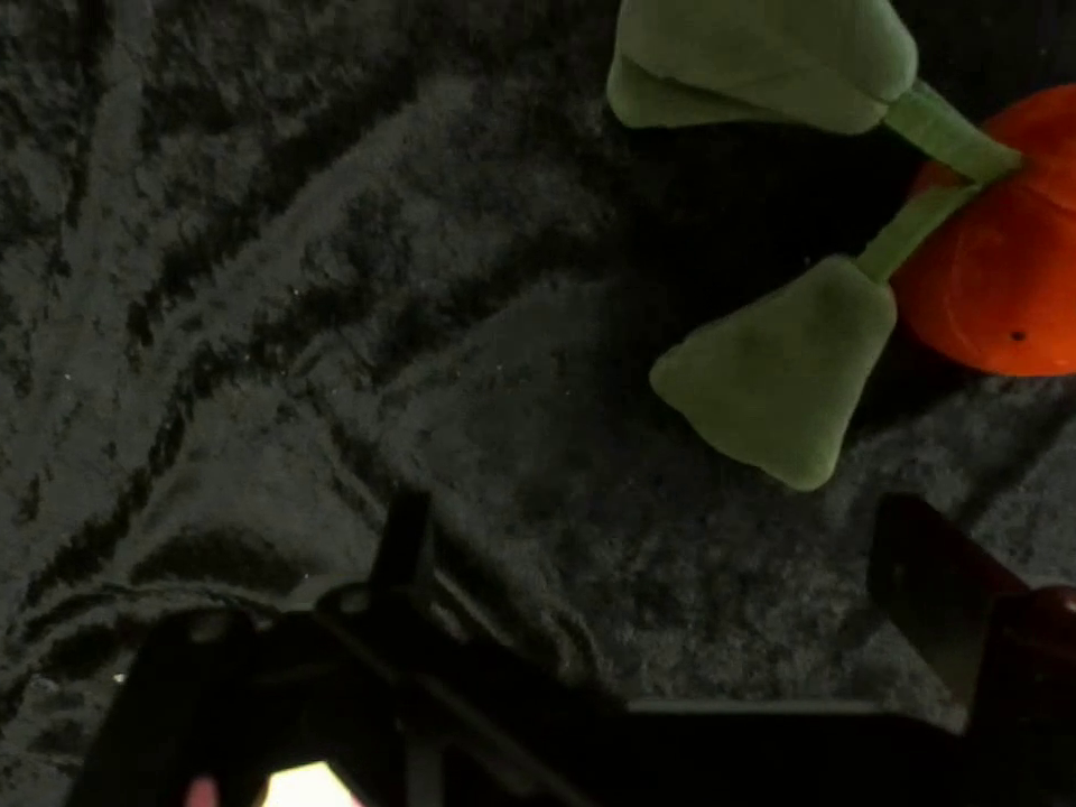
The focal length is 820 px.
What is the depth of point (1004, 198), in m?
0.210
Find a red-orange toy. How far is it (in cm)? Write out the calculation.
Pixel: (1069, 237)
Edges: (1052, 89), (1052, 376)
Span in the image = 376 - 89 = 287 px
Actual span ≈ 7.6 cm
Depth = focal length × actual span / span in the image = 820 × 7.6 / 287 = 21.7 cm
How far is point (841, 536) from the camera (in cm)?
29.2
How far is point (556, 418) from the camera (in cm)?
28.9
